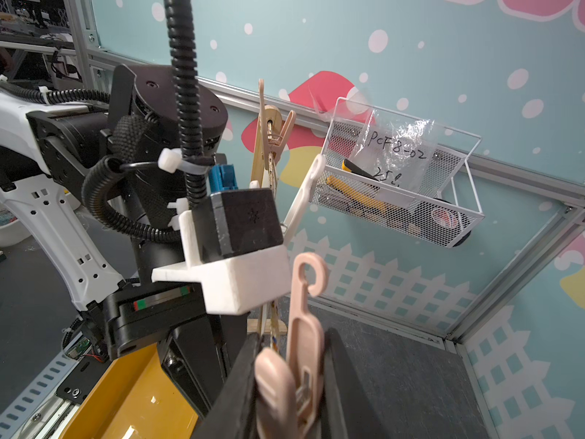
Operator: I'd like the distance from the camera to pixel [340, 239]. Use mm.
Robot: Roughly 635 millimeters.
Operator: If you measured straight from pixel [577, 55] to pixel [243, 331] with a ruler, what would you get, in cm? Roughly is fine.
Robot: Roughly 59 centimeters.
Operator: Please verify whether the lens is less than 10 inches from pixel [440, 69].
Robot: No.
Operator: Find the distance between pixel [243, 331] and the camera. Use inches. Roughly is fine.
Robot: Roughly 6 inches.
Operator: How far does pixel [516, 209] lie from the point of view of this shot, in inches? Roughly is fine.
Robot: Roughly 20 inches.
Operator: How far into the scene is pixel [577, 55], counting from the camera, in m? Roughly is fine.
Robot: Roughly 0.38 meters.
